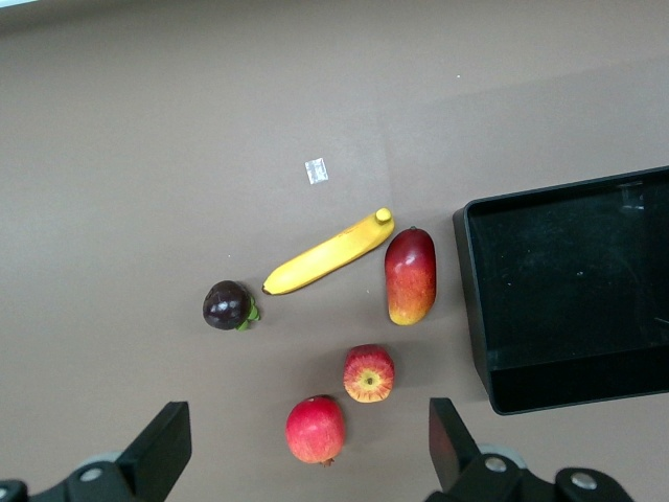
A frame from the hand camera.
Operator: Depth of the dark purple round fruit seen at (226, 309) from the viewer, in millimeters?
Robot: 499 mm
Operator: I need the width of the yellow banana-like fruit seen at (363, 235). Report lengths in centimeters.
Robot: 3.6 cm
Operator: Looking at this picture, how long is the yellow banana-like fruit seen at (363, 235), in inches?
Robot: 7.3 in
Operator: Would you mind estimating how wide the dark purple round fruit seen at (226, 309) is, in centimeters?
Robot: 5.6 cm
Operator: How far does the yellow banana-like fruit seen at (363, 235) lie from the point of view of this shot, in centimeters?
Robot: 48.8 cm
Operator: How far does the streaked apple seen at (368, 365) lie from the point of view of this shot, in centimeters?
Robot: 48.7 cm
